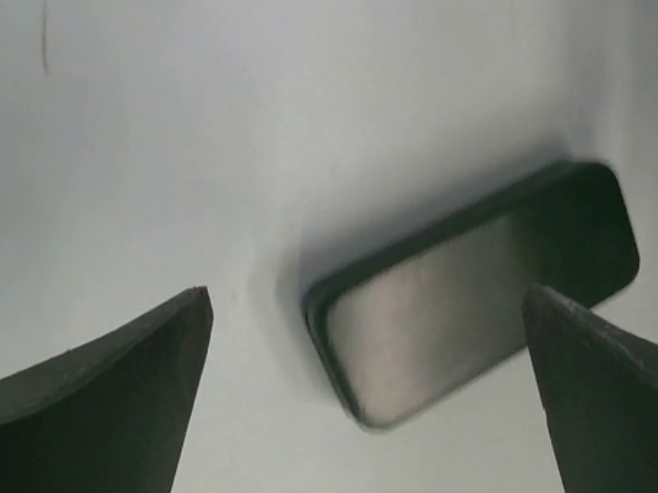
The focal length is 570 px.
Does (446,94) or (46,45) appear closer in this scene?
(46,45)

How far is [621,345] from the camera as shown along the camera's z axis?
0.097m

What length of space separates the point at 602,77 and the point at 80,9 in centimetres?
24.4

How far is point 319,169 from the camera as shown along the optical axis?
0.804 feet

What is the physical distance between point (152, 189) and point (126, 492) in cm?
14.4

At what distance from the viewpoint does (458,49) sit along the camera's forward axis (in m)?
0.255

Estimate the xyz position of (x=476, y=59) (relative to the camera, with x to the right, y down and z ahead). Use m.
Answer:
(0.070, -0.088, 0.258)

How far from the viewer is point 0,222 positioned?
0.704 feet

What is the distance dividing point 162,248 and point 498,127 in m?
0.164

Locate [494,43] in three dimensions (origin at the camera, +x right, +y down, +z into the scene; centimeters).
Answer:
(7.9, -9.7, 25.9)

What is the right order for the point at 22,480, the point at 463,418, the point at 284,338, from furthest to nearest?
the point at 463,418, the point at 284,338, the point at 22,480

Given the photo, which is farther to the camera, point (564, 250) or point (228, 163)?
point (564, 250)

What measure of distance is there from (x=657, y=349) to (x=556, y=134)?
0.671 feet

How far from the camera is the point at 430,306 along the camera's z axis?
9.53 inches

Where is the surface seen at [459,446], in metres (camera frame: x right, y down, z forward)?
(0.067, 0.102, 0.288)

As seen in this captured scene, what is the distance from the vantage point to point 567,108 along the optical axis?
0.905 feet

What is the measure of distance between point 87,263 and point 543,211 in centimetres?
19.4

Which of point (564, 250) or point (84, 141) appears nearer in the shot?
point (84, 141)

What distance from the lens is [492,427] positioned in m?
0.292

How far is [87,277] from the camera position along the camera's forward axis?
22.6cm

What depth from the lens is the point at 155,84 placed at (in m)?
0.221

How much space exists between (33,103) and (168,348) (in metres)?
0.137

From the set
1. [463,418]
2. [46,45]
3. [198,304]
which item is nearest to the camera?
[198,304]
